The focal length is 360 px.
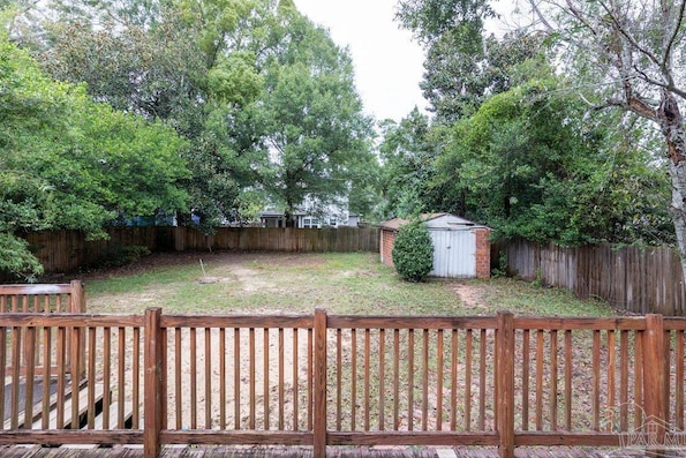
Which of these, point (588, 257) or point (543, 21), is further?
point (588, 257)

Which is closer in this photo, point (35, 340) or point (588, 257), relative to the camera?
point (35, 340)

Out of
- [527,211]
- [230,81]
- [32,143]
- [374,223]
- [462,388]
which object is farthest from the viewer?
[374,223]

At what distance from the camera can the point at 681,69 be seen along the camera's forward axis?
4.71 m

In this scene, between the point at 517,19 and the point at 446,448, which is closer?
the point at 446,448

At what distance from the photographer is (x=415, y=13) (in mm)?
4699

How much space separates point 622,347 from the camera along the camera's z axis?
214cm

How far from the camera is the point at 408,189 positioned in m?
14.0

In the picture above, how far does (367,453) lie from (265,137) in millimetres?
15423

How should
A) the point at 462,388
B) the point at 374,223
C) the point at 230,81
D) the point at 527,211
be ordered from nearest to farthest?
the point at 462,388
the point at 527,211
the point at 230,81
the point at 374,223

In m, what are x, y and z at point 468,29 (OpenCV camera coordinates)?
(1.62, -2.58, 4.68)

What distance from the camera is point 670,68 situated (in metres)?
4.40

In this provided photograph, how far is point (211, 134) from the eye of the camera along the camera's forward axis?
1436cm

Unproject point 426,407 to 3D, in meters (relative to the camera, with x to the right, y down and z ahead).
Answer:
(0.49, 1.06, 2.18)

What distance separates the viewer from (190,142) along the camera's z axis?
1416 centimetres

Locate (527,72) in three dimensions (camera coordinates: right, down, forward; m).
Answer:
(3.54, -3.02, 6.97)

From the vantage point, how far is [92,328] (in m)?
2.13

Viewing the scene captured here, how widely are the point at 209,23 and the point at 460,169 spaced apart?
1448 centimetres

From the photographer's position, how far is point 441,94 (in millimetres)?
15891

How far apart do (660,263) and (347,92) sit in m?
14.4

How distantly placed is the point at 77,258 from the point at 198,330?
27.9ft

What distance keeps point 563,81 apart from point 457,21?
2365 millimetres

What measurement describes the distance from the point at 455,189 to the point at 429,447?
37.9ft
